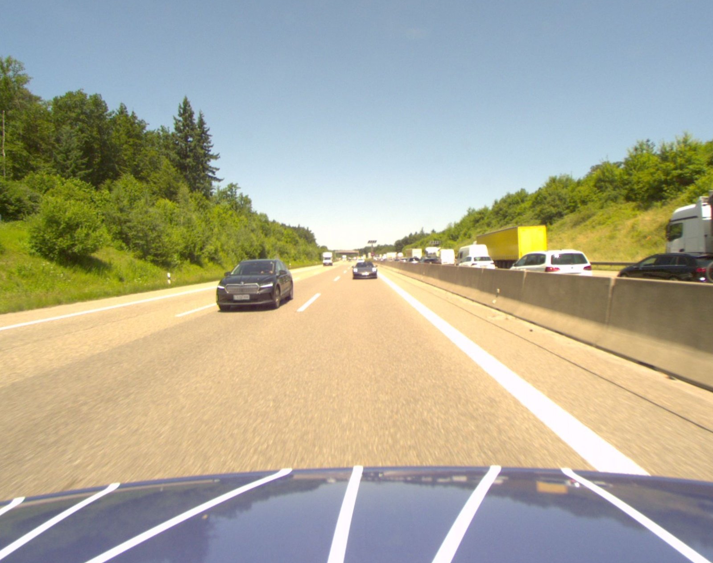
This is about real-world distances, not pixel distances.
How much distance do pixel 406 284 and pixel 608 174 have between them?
54.0 metres

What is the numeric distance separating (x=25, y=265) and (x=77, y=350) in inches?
760

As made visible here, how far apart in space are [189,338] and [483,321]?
6910 mm

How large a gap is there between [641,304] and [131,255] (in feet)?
118

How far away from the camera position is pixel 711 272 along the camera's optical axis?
13024mm

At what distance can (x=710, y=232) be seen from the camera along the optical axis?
1690 centimetres

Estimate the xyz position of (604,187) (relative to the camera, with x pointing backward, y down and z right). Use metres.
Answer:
(-61.20, -14.43, 37.80)

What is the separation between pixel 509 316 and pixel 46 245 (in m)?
26.9

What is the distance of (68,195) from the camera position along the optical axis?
35438mm

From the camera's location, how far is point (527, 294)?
31.9 ft

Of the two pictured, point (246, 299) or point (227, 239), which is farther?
point (227, 239)

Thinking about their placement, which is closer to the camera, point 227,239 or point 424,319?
point 424,319

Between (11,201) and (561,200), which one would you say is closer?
(11,201)

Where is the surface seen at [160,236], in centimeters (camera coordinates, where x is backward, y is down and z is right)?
(-3597, -401, -1742)

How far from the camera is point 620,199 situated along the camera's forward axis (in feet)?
177

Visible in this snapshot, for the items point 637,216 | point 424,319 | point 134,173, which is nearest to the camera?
point 424,319

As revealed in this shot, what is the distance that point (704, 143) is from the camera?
46.4m

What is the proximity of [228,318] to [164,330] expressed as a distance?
1.91 metres

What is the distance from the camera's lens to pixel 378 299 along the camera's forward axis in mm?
15902

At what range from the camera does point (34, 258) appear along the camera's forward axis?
77.2 feet

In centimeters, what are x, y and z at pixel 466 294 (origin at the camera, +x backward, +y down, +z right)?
(-1498, 46, 407)

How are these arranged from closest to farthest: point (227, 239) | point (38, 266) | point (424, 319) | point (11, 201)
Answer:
point (424, 319) < point (38, 266) < point (11, 201) < point (227, 239)

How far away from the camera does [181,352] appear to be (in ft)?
25.3
